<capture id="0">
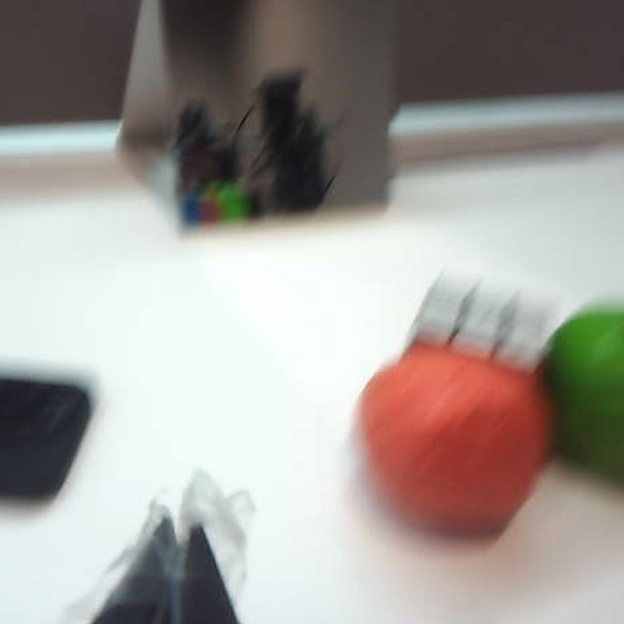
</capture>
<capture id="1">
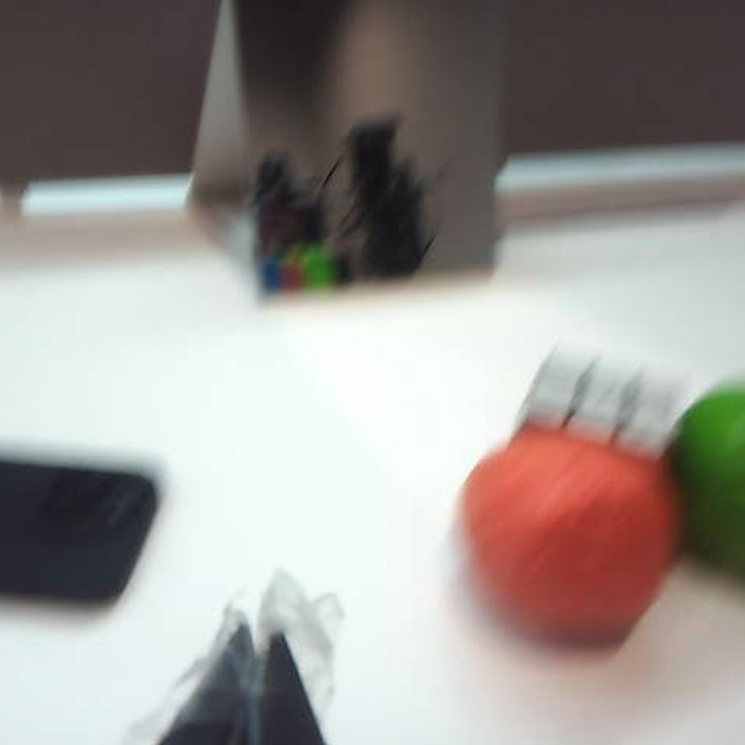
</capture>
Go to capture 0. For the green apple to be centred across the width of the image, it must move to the left.
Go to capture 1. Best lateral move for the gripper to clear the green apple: left.
